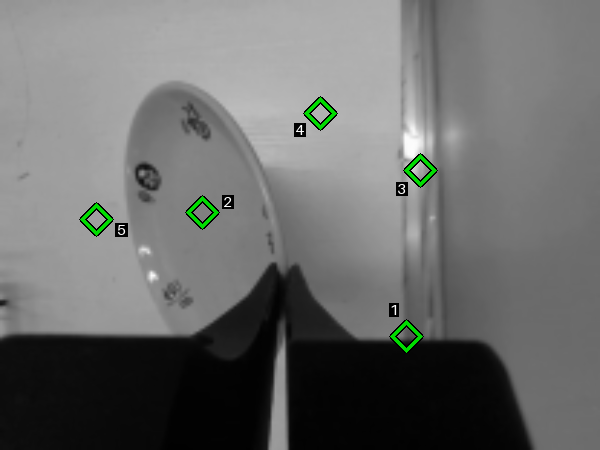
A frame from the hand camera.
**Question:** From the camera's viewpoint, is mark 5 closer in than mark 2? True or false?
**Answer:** false

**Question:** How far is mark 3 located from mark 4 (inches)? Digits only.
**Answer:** 3.8

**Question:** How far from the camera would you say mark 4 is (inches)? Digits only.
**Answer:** 11.9

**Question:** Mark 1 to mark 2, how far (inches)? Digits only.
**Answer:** 8.3

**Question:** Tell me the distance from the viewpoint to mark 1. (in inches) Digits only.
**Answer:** 12.3

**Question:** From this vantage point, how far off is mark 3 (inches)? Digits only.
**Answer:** 12.0

